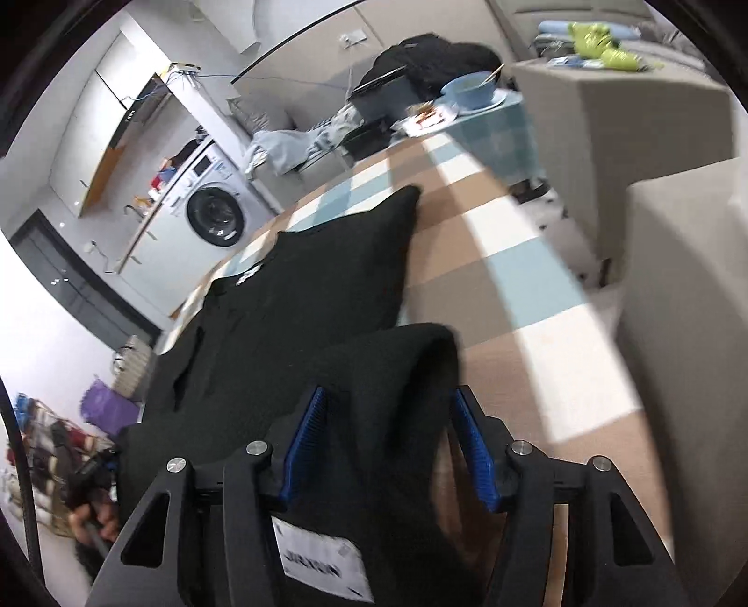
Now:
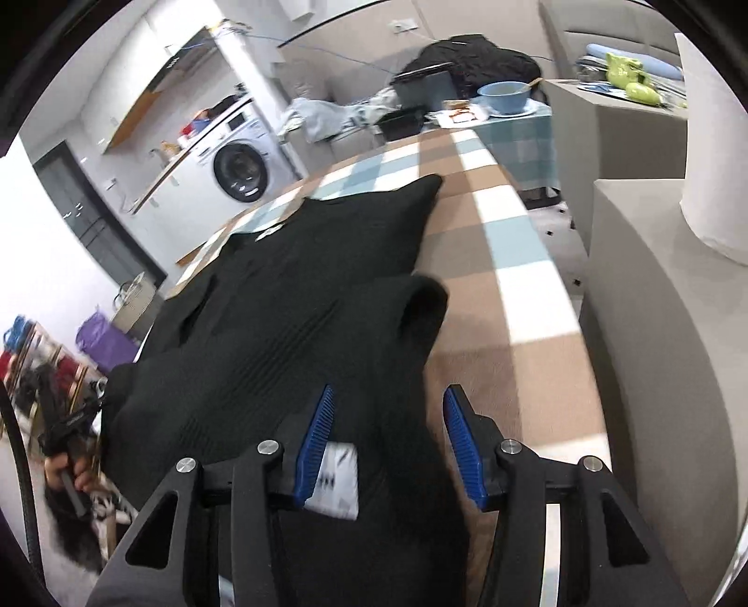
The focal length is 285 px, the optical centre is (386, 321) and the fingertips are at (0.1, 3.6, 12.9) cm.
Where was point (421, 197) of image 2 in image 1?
[400, 213]
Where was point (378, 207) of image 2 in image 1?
[356, 230]
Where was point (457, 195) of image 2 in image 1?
[438, 204]
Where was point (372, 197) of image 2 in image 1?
[347, 221]
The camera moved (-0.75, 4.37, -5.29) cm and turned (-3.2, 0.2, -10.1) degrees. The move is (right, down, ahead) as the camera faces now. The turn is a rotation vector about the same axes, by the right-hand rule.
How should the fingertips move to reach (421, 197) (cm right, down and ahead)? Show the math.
Match in image 1: (400, 213)
Lens distortion: too large to triangulate
Estimated depth ≈ 26.4 cm
Right of the camera ≈ 3.5 cm
Down from the camera ≈ -12.4 cm
Offset = (right, down, depth) - fingertips = (3.5, -12.4, 26.4) - (0.1, 3.6, 12.9) = (3.4, -16.0, 13.5) cm
Is that point where the fingertips would close? no
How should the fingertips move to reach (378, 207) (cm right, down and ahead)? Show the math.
Match in image 1: (356, 230)
Lens distortion: too large to triangulate
Estimated depth ≈ 28.9 cm
Right of the camera ≈ -0.8 cm
Down from the camera ≈ -12.4 cm
Offset = (right, down, depth) - fingertips = (-0.8, -12.4, 28.9) - (0.1, 3.6, 12.9) = (-0.9, -16.0, 16.0) cm
Is that point where the fingertips would close? no
